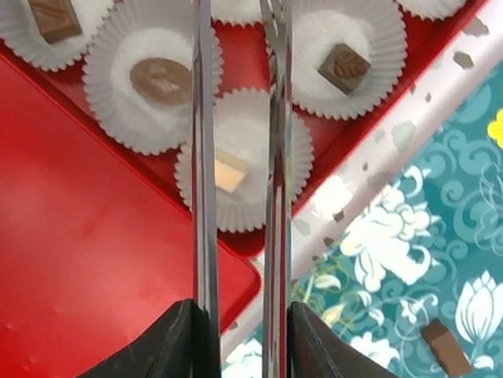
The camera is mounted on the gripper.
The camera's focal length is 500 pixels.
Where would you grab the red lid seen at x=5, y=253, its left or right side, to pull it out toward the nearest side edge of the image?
left
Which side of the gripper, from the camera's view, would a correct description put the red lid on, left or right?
left
